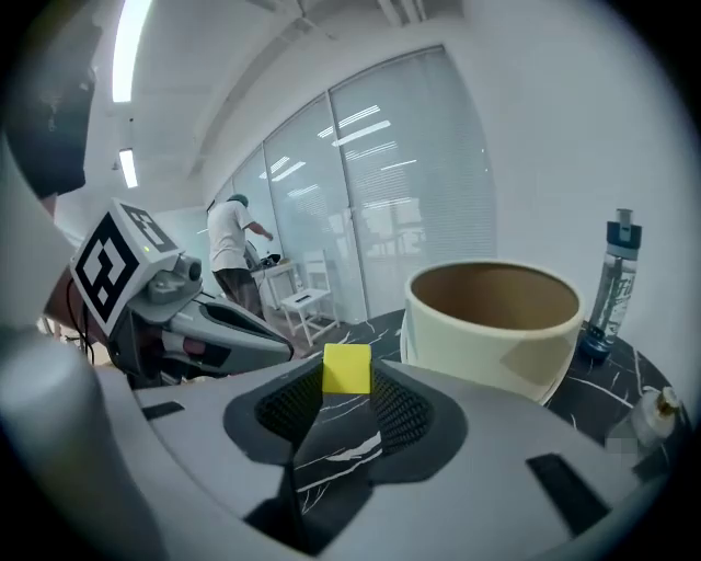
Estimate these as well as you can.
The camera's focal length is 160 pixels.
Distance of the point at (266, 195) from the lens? The depth is 1.86 meters.
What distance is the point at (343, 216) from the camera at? Maybe 1.43 meters.
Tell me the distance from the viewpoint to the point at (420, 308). Somewhere near 0.12 meters.
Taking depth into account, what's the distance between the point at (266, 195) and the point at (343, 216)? Around 1.20 meters.
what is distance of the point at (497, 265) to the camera I'd say 0.18 meters.
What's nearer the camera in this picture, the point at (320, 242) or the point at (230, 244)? Going with the point at (230, 244).
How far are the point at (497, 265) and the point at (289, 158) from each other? Around 2.04 meters.
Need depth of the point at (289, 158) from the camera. Estimated at 1.50 meters.
